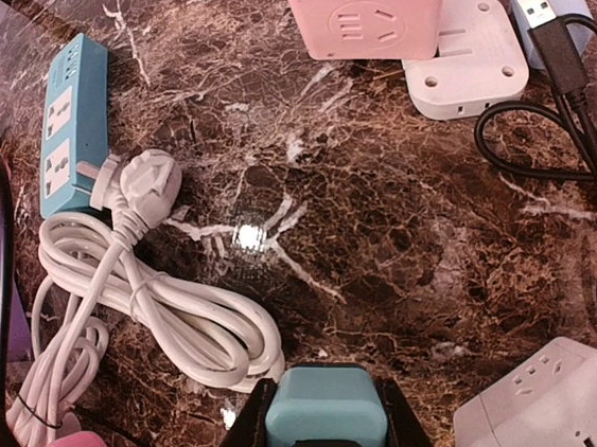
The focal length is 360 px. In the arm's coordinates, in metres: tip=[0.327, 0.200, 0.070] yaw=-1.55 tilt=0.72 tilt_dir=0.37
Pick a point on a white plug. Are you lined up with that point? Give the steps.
White plug: pixel (478, 70)
Going straight down, the gripper lands at: (327, 395)
Gap right in the image ≈ 0.059 m
Gap up in the image ≈ 0.123 m
Image right, in the arm's axes = (cos(yaw), sin(yaw)) = (cos(-1.55), sin(-1.55)) = (0.021, -1.000)
Image up, in the arm's axes = (-sin(yaw), cos(yaw)) = (1.000, 0.021)
Move = gap right * image right + gap up * image up = 0.059 * (0.021, -1.000) + 0.123 * (1.000, 0.021) = (0.124, -0.056) m
New position = tip + move = (0.327, 0.200) + (0.124, -0.056) = (0.451, 0.144) m
Distance to move = sqrt(0.124^2 + (-0.056)^2) = 0.136 m
Lined up (within 0.02 m)? 0.136 >= 0.02, so no
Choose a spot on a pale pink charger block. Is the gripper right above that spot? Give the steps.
Pale pink charger block: pixel (358, 6)
Going straight down, the gripper lands at: (327, 395)
Gap right in the image ≈ 0.013 m
Gap up in the image ≈ 0.132 m
Image right, in the arm's axes = (cos(yaw), sin(yaw)) = (cos(-1.55), sin(-1.55)) = (0.021, -1.000)
Image up, in the arm's axes = (-sin(yaw), cos(yaw)) = (1.000, 0.021)
Move = gap right * image right + gap up * image up = 0.013 * (0.021, -1.000) + 0.132 * (1.000, 0.021) = (0.132, -0.010) m
New position = tip + move = (0.327, 0.200) + (0.132, -0.010) = (0.459, 0.190) m
Distance to move = sqrt(0.132^2 + (-0.010)^2) = 0.132 m
Lined up (within 0.02 m)? 0.132 >= 0.02, so no
